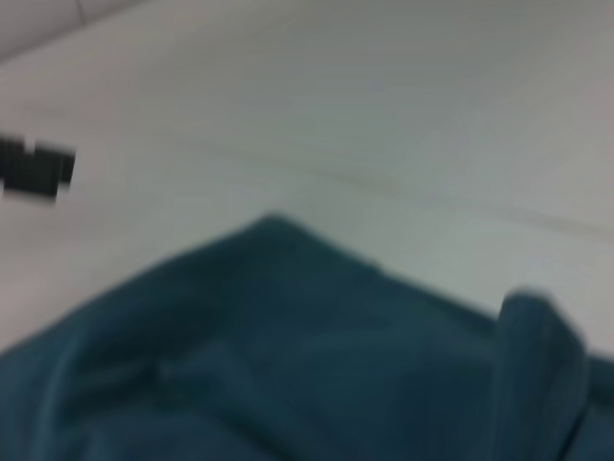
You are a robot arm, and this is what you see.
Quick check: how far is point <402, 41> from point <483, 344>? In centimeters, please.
45.8 centimeters

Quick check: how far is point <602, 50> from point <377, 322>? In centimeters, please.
39.9 centimeters

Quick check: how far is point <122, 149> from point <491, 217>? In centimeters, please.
31.9 centimeters

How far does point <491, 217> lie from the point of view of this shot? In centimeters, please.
40.2 centimeters

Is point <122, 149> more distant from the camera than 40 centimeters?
yes

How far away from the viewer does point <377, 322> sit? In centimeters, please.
33.4 centimeters

